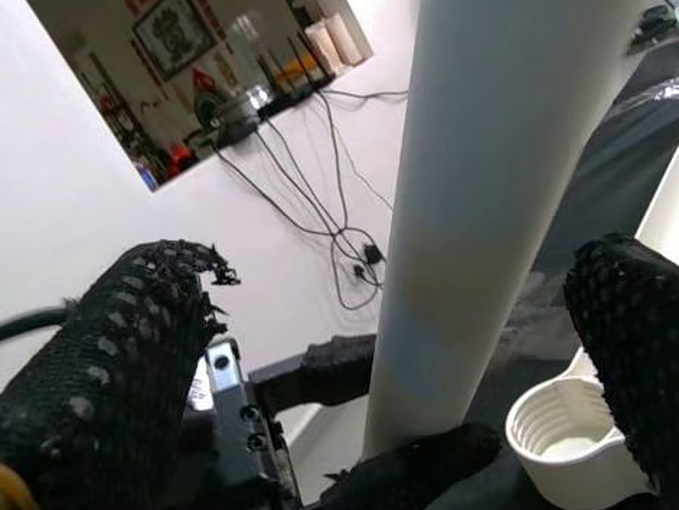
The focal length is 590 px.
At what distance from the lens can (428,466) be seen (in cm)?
16.8

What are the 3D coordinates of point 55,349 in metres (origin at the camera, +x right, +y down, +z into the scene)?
(-0.032, 0.011, 0.066)

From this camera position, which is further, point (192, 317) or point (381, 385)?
point (381, 385)

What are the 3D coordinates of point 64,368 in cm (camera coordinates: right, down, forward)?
(-3.0, 1.2, 6.3)

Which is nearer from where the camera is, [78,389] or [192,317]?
[78,389]

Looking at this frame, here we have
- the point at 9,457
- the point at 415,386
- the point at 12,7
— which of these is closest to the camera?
the point at 9,457

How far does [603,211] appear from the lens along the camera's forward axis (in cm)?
46.4

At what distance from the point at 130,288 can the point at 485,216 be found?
0.06 meters

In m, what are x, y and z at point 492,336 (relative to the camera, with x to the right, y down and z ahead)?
(0.033, 0.017, 0.126)

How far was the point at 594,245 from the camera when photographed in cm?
9.5

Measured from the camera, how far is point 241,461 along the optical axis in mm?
176

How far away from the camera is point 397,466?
170 mm

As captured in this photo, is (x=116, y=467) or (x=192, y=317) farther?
(x=192, y=317)

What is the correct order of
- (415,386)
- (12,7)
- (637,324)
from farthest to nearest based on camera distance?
(12,7) → (415,386) → (637,324)

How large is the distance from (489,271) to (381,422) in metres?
0.09

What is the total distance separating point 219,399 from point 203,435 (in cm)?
1.5

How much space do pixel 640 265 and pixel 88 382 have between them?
0.07 metres

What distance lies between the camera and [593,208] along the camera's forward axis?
0.48 metres

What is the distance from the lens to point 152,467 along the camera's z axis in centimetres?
7.3

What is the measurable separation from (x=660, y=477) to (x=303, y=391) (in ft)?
0.54

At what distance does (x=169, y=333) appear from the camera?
0.266 feet

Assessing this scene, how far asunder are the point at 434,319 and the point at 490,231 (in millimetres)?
29

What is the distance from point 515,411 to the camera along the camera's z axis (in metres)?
0.26
